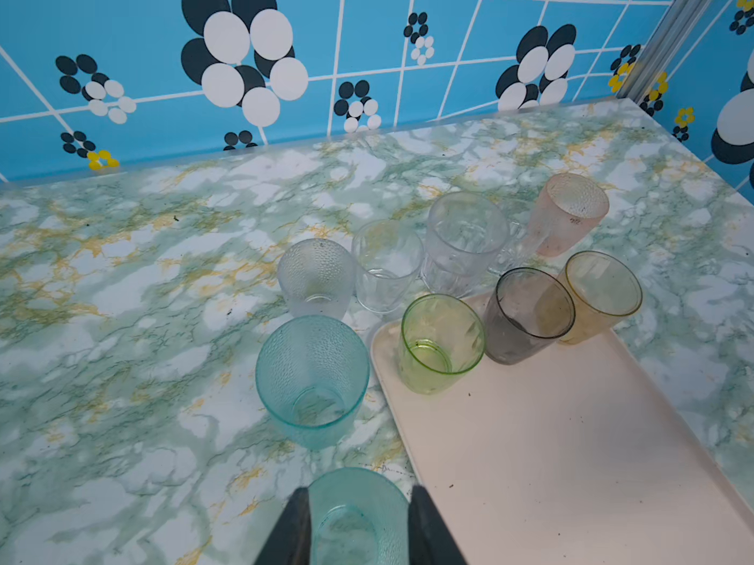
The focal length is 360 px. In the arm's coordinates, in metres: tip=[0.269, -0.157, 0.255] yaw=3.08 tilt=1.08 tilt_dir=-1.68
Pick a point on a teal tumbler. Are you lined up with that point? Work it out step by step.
Teal tumbler: pixel (355, 561)
Where the gripper would land, going straight down: (331, 547)
Error right in the image ≈ 0.020 m
Error up in the image ≈ -0.010 m
Image right, in the arm's axes = (cos(yaw), sin(yaw)) = (cos(3.08), sin(3.08)) = (-0.998, 0.062)
Image up, in the arm's axes = (-sin(yaw), cos(yaw)) = (-0.062, -0.998)
Move = error right * image right + error up * image up = 0.020 * (-0.998, 0.062) + (-0.010) * (-0.062, -0.998) = (-0.019, 0.011) m
New position = tip + move = (0.269, -0.157) + (-0.019, 0.011) = (0.250, -0.146) m
Length of the move = sqrt((-0.019)^2 + 0.011^2) = 0.022 m
Lined up (within 0.02 m)? 0.022 >= 0.02, so no
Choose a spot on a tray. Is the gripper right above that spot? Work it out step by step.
Tray: pixel (573, 473)
Where the gripper would land, going straight down: (331, 547)
Error right in the image ≈ 0.220 m
Error up in the image ≈ 0.051 m
Image right, in the arm's axes = (cos(yaw), sin(yaw)) = (cos(3.08), sin(3.08)) = (-0.998, 0.062)
Image up, in the arm's axes = (-sin(yaw), cos(yaw)) = (-0.062, -0.998)
Move = error right * image right + error up * image up = 0.220 * (-0.998, 0.062) + 0.051 * (-0.062, -0.998) = (-0.223, -0.037) m
New position = tip + move = (0.269, -0.157) + (-0.223, -0.037) = (0.046, -0.194) m
Length of the move = sqrt((-0.223)^2 + (-0.037)^2) = 0.226 m
Lined up (within 0.02 m)? 0.226 >= 0.02, so no
